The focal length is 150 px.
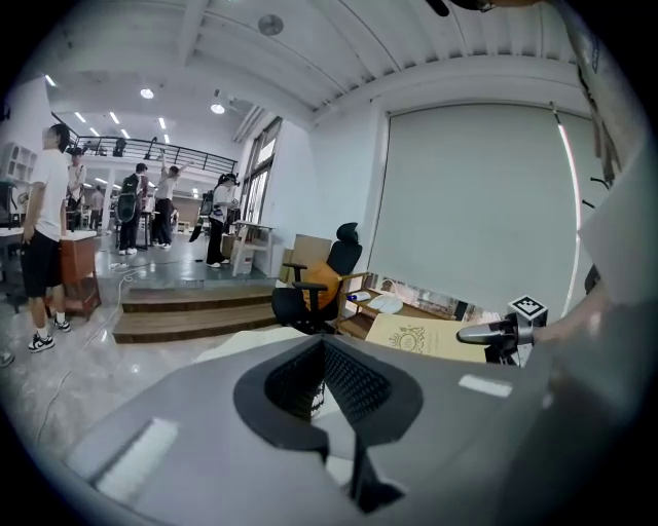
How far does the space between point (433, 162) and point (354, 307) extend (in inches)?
59.65

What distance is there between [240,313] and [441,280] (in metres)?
1.89

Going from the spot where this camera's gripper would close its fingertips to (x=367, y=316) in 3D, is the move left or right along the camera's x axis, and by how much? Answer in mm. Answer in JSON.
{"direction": "right", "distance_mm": 333}

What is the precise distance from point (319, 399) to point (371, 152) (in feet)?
6.23

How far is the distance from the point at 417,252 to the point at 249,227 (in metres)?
2.08

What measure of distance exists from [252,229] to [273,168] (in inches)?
56.81

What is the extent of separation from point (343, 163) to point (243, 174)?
18.473 ft

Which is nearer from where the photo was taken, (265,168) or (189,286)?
(189,286)

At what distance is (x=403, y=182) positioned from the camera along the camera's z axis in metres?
1.29

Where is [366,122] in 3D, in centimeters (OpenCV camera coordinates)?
(43.6, -148.1, 131.3)

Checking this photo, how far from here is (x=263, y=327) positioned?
1.48 m

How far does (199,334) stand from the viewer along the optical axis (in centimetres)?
104.5

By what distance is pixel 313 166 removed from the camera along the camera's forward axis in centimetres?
190.6

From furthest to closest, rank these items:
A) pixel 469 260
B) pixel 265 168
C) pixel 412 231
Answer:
1. pixel 265 168
2. pixel 412 231
3. pixel 469 260

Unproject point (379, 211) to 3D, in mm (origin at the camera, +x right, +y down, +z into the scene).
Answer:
(540, -493, 1466)

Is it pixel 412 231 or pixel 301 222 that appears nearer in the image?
pixel 412 231

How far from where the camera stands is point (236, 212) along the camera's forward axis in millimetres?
4789

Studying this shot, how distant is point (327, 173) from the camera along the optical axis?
1711 mm

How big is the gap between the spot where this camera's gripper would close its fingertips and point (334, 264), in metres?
1.29

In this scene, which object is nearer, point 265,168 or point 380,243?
point 380,243

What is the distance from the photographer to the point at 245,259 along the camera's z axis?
6.893ft

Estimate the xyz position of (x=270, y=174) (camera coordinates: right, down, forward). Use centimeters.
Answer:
(-112.7, -177.0, 284.4)

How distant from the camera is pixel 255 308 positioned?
1.63 m

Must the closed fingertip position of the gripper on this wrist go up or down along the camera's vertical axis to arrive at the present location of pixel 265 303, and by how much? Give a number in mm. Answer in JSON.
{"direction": "down", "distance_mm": 483}

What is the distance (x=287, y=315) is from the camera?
105.1 centimetres

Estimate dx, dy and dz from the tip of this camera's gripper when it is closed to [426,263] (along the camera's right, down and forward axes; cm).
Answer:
(82.5, -2.6, 104.8)

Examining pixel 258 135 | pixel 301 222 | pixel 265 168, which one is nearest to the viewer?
pixel 301 222
